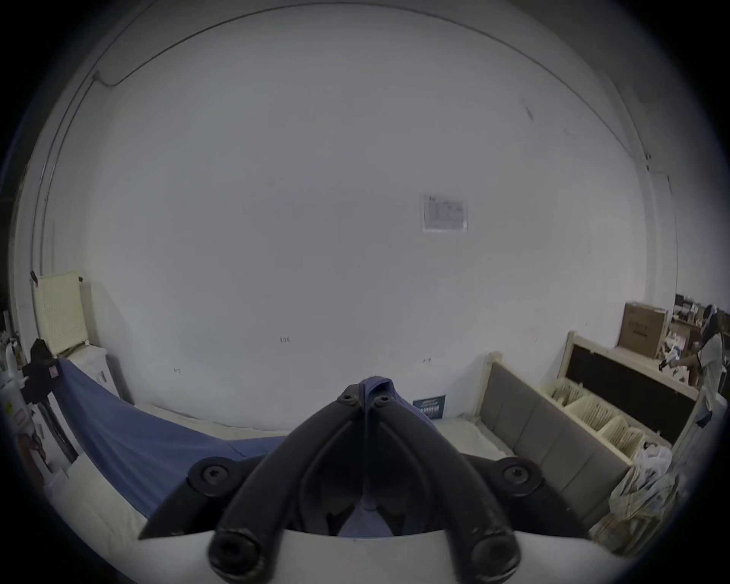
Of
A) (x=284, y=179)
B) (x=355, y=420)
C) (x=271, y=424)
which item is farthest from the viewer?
(x=271, y=424)

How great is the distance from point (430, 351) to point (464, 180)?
781 millimetres

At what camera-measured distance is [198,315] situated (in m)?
0.77

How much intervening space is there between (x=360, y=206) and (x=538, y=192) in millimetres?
1017

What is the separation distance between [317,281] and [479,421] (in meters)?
1.00

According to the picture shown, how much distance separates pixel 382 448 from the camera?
74 millimetres

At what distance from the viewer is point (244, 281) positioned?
777 mm

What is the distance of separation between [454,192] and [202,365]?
1.39 meters

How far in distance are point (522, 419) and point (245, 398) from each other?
3.919 ft

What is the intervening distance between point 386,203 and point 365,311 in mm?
432

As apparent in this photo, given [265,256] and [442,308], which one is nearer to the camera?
[265,256]

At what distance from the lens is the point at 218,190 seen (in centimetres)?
70.4

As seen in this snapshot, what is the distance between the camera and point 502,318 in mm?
935

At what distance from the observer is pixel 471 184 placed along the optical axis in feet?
2.71

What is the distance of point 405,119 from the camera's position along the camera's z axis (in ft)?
2.45

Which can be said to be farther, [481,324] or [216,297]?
[481,324]

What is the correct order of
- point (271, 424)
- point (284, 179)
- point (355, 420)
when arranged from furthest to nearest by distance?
point (271, 424) → point (284, 179) → point (355, 420)

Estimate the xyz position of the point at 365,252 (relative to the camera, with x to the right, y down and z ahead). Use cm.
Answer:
(0.4, -15.4, 82.1)

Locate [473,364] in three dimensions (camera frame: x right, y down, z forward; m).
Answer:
(0.539, 0.356, 0.950)

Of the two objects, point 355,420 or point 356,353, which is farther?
point 356,353

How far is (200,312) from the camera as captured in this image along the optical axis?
76.7 centimetres

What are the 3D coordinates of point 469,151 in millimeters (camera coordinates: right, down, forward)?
(492, -662, 798)

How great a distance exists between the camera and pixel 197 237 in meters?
0.72
